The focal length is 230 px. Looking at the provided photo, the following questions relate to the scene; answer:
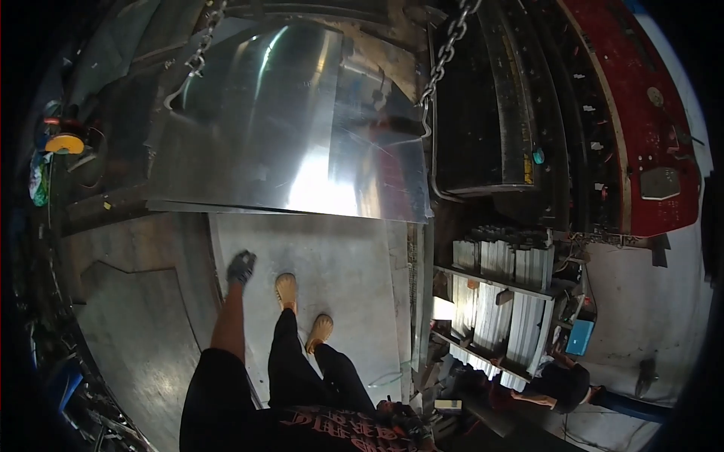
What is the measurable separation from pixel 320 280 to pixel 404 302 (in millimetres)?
663

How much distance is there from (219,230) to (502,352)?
1.836 m

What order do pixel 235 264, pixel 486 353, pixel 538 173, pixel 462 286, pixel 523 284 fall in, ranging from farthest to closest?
1. pixel 462 286
2. pixel 486 353
3. pixel 523 284
4. pixel 538 173
5. pixel 235 264

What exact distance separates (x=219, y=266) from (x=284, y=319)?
481 mm

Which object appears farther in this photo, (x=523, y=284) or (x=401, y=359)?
(x=401, y=359)

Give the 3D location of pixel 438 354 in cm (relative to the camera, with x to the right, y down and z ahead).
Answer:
(67.5, 116.1, 185.1)

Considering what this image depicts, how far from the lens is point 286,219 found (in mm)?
1194

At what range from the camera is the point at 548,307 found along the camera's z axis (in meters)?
0.840

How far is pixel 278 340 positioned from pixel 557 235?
1.861 metres

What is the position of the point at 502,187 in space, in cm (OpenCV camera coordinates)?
(73.0, -22.2, 107.1)

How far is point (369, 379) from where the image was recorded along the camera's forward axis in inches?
58.96

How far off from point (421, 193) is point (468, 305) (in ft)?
3.106

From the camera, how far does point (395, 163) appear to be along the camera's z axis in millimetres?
1066

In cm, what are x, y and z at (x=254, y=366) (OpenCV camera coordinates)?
(-71.6, 88.6, 117.4)

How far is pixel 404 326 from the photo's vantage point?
161.2 centimetres

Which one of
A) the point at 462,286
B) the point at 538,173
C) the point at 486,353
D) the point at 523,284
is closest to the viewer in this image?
the point at 538,173

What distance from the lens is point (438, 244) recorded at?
1698 millimetres

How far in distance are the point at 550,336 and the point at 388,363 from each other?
4.974 ft

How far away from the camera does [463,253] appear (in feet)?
4.997

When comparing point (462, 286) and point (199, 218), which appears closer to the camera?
point (199, 218)

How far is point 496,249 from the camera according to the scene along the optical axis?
3.986 ft

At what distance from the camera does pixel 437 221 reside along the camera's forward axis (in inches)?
68.09

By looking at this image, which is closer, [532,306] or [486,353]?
[532,306]
